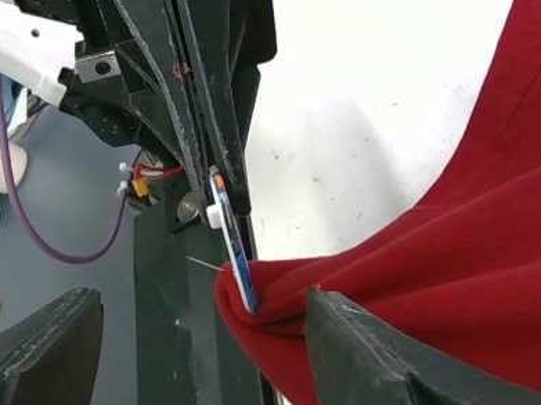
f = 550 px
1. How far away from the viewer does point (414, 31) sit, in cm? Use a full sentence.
Point (414, 31) sits 42.1 cm from the camera.
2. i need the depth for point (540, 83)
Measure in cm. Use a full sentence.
The distance between the lens and point (540, 83) is 32.1 cm.
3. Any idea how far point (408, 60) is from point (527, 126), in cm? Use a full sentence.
The distance separating point (408, 60) and point (527, 126) is roughly 12.1 cm.
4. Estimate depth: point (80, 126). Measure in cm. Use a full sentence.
Looking through the camera, point (80, 126) is about 71.7 cm away.
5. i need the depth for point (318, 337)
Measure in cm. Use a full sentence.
Relative to the camera, point (318, 337) sits at a depth of 13.4 cm.
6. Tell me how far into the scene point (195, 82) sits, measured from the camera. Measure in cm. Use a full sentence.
From where the picture was taken, point (195, 82) is about 15.6 cm away.
